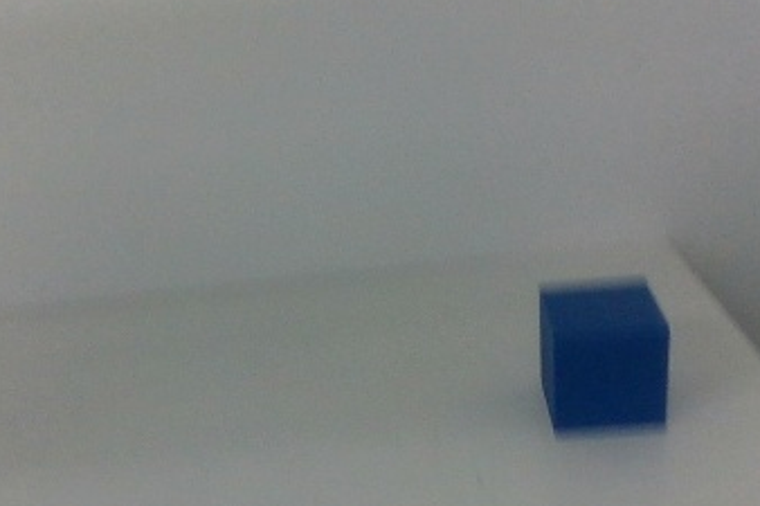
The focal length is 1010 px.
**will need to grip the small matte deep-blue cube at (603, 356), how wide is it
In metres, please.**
0.053 m

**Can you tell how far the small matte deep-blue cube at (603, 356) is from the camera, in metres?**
0.441 m

